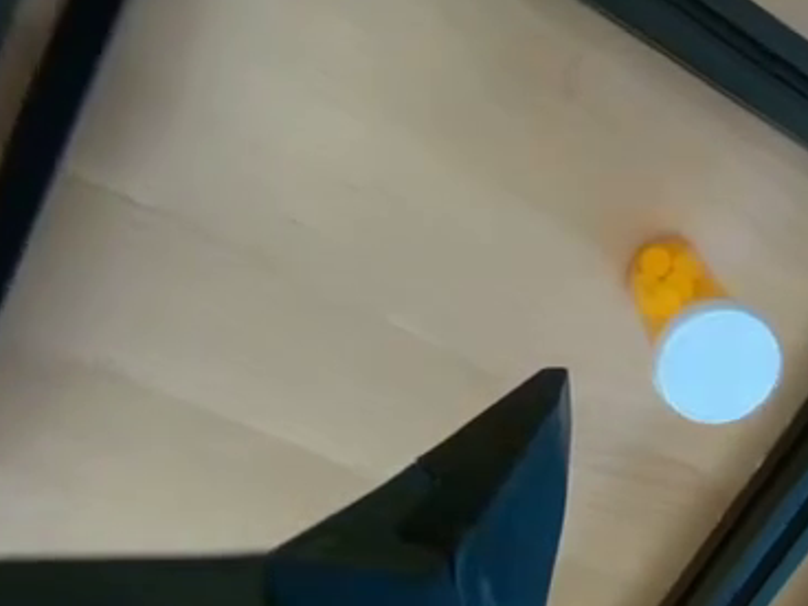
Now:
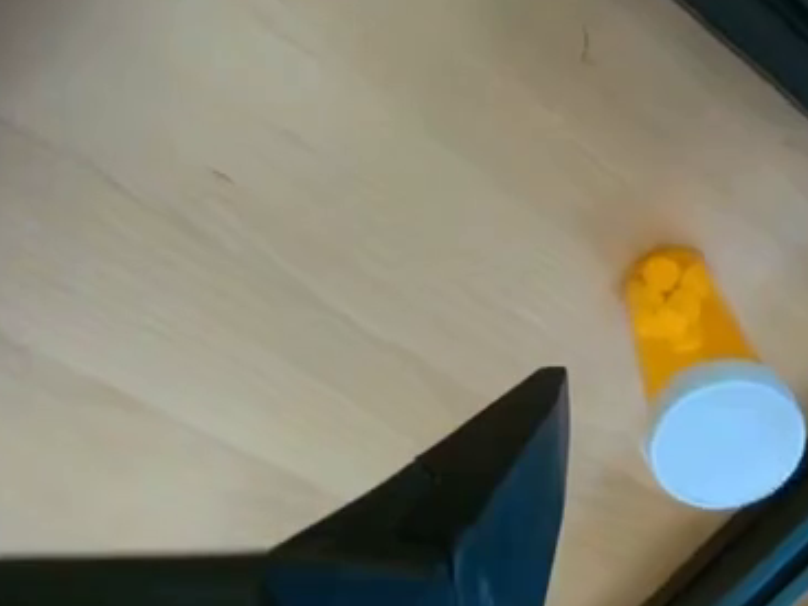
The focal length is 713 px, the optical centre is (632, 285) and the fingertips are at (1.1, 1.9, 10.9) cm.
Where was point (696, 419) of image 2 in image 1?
[690, 345]
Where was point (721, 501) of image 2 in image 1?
[718, 419]
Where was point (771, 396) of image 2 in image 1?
[747, 320]
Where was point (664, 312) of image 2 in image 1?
[662, 292]
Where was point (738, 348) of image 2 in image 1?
[721, 295]
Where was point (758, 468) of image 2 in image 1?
[745, 383]
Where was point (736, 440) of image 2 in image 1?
[725, 359]
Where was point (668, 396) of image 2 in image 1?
[666, 332]
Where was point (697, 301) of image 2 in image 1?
[689, 280]
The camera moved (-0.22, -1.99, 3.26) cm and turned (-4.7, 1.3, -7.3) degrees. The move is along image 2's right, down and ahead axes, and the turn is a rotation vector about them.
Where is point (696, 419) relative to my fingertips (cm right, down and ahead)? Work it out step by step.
Match in image 1: (690, 345)
Lens distortion: small
With the camera's turn undone = (690, 345) rotated by (4.7, -1.3, 7.3) degrees = (669, 292)
Shift in y = 292 - 419 = -127 px
Pixels from centre = 292 - 285 = 7 px
Depth = (focal length * move down - pixels from centre * move ahead) / shift = (713 * (-1.99) - 7 * 3.26) / (-127) = (-1418.87 - 22.82) / (-127) = -1441.69 / (-127) = 11.4 cm
Right of the camera = (x - centre x) * depth / focal length = (696 - 632) * 11.4 / 713 = 1.0 cm
Down from the camera = (y - centre y) * depth / focal length = (419 - 285) * 11.4 / 713 = 2.1 cm
Offset = (right, down, depth) - fingertips = (1.0, 2.1, 11.4) - (1.1, 1.9, 10.9) = (-0.1, 0.2, 0.5) cm
If I closed now, would that point be between the fingertips? yes
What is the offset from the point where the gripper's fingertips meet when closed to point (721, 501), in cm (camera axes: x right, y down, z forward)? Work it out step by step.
Match in image 1: (718, 419)
Lens distortion: small
With the camera's turn undone = (718, 419) rotated by (4.7, -1.3, 7.3) degrees = (687, 368)
Shift in y = 368 - 501 = -133 px
Pixels from centre = 368 - 285 = 83 px
Depth = (focal length * move down - pixels from centre * move ahead) / shift = (713 * (-1.99) - 83 * 3.26) / (-133) = (-1418.87 - 270.58) / (-133) = -1689.45 / (-133) = 12.7 cm
Right of the camera = (x - centre x) * depth / focal length = (721 - 632) * 12.7 / 713 = 1.6 cm
Down from the camera = (y - centre y) * depth / focal length = (501 - 285) * 12.7 / 713 = 3.8 cm
Offset = (right, down, depth) - fingertips = (1.6, 3.8, 12.7) - (1.1, 1.9, 10.9) = (0.5, 1.9, 1.8) cm
If I closed now, would that point be between the fingertips? no
